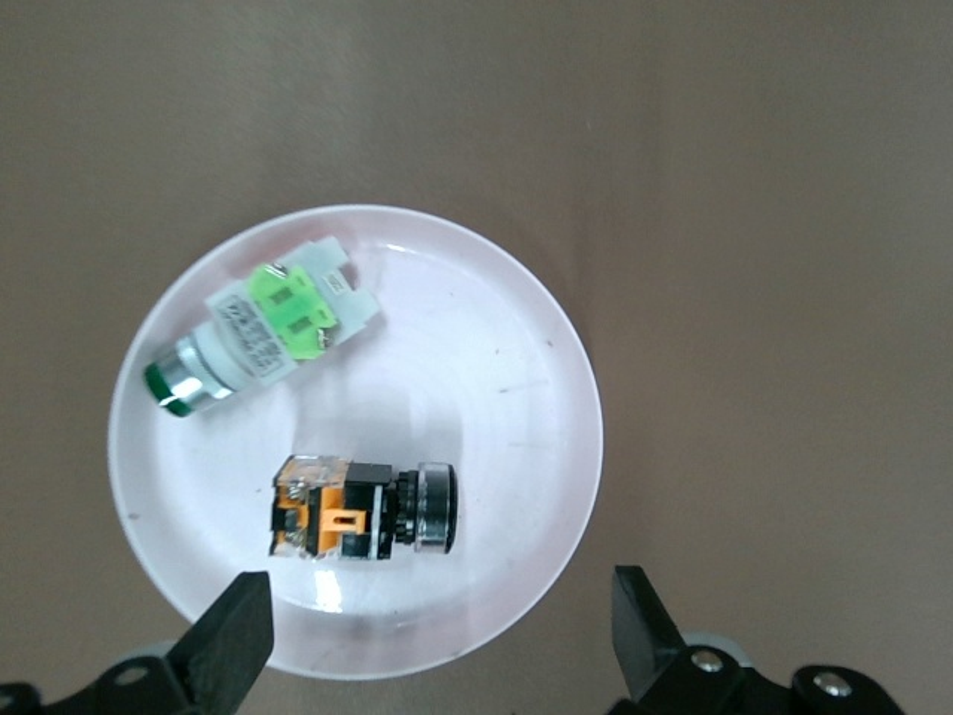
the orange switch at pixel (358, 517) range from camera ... 20.5 cm
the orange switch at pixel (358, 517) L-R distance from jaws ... 3.3 cm to the left
